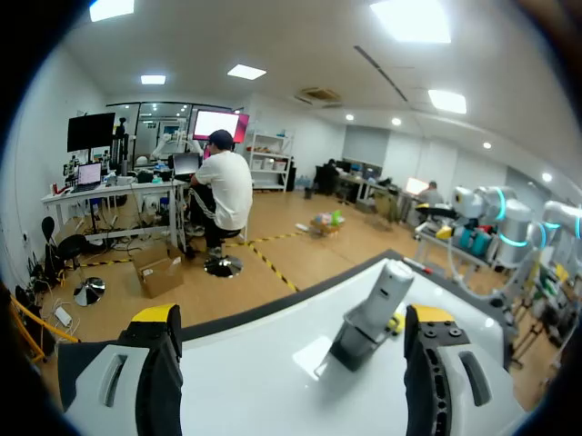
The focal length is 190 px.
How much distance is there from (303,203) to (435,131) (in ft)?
11.999

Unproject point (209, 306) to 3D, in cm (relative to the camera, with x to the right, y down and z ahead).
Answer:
(-63.2, 60.1, 122.6)

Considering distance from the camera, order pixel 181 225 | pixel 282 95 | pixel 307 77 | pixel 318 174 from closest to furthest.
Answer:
pixel 181 225, pixel 307 77, pixel 282 95, pixel 318 174

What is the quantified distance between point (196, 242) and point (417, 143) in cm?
513.6

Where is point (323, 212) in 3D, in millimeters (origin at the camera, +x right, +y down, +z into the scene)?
(571, -264, 3970)

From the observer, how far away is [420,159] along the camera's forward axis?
3.881 meters

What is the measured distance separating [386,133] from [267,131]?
3.227 meters

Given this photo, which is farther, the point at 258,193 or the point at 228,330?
the point at 258,193

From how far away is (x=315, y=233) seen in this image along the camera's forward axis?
2.828m

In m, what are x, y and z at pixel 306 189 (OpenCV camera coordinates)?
(0.291, -0.922, 4.952)

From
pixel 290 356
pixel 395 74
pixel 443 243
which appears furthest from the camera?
pixel 395 74

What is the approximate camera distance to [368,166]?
5113 millimetres

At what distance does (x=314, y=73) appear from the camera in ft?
8.268

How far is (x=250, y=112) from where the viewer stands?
159.42 inches

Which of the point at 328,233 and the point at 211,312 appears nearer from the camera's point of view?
the point at 211,312

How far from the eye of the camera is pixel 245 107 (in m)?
4.121

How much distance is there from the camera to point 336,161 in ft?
18.870

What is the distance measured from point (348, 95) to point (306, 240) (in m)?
3.102

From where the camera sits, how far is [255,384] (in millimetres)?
211

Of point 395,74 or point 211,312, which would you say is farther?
point 395,74

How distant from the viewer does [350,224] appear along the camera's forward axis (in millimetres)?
3505

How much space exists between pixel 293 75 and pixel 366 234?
3195mm

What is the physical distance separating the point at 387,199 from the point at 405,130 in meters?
2.398
